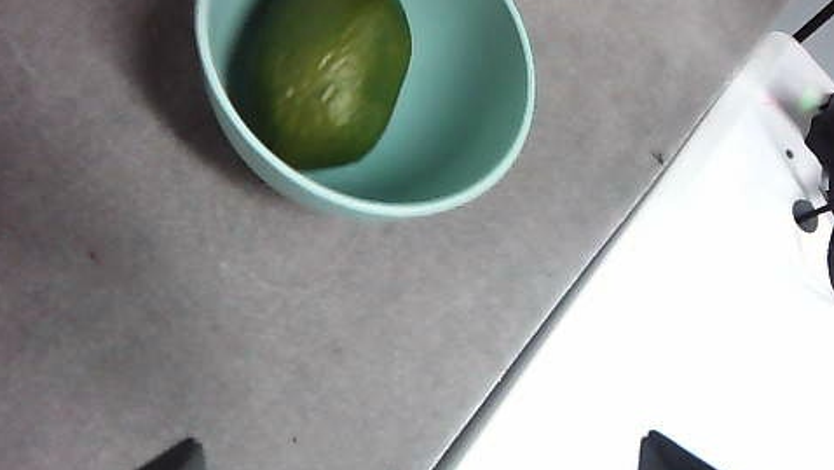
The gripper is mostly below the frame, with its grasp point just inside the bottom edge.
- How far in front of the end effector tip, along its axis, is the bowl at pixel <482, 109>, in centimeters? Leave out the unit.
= 21.1
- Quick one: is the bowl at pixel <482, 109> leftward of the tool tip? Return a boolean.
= False
